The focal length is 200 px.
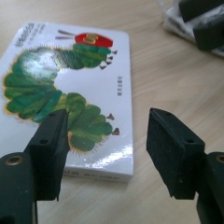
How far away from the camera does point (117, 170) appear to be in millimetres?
135

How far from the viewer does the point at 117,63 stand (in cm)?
20.6

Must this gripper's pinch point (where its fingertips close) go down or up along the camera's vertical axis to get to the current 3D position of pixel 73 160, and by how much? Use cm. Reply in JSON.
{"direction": "down", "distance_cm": 2.6}

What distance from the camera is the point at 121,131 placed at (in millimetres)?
154

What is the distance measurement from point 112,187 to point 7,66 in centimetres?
14.0

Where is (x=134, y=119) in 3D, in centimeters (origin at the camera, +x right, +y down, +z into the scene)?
(2.0, 0.7, 18.2)

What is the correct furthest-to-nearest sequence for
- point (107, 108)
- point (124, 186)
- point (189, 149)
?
point (107, 108), point (124, 186), point (189, 149)

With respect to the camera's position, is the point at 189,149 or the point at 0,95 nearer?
the point at 189,149

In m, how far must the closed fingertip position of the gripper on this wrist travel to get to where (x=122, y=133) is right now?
0.042

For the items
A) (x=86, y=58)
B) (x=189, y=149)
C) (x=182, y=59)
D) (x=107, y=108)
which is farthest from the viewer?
(x=182, y=59)

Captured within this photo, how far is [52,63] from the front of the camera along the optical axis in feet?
0.620

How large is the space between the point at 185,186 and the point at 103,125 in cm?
8.5

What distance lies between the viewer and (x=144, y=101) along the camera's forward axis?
19.8cm

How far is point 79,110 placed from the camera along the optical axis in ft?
0.522

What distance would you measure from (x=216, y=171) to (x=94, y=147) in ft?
0.292

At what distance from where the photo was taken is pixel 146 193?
0.472 feet

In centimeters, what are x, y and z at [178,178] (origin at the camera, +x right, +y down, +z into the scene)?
(2.4, 2.4, 7.7)

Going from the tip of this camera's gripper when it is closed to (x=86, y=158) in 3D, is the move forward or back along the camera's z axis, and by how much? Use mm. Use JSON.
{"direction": "forward", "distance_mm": 22}

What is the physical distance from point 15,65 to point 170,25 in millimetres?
204

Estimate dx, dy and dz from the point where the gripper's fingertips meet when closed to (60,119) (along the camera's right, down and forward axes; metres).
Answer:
(-0.020, -0.003, -0.025)

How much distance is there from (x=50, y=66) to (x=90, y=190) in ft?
0.383

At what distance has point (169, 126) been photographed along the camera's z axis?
85 mm

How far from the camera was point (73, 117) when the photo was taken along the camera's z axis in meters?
0.154

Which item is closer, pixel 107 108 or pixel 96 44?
pixel 107 108

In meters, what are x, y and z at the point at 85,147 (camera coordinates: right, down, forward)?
(-0.019, 0.025, 0.140)

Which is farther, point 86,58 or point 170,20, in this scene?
point 170,20

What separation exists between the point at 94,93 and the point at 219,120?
0.118m
